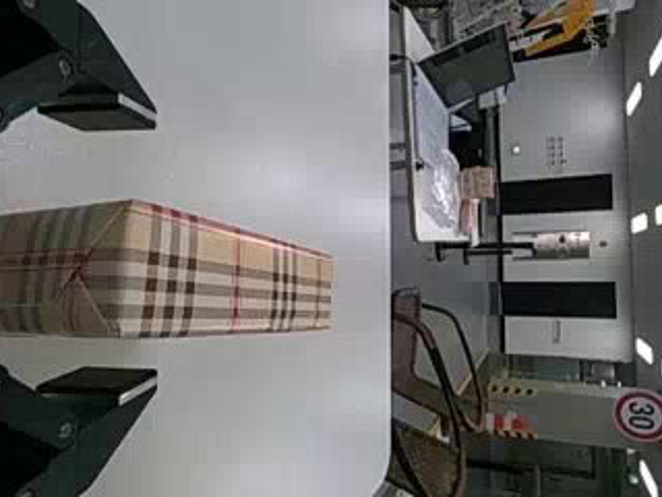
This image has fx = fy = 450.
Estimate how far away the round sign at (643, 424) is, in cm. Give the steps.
True span ≈ 45.7 cm
Opposite edges: (643, 392), (643, 442)
Span in pixels = 442 - 392 = 50 px
Distance = focal length · true span / span in pixels = 450 · 45.7 / 50 = 411.3 cm
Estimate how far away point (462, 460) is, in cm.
141.0
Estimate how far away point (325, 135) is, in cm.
43.9
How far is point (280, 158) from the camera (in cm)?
36.4
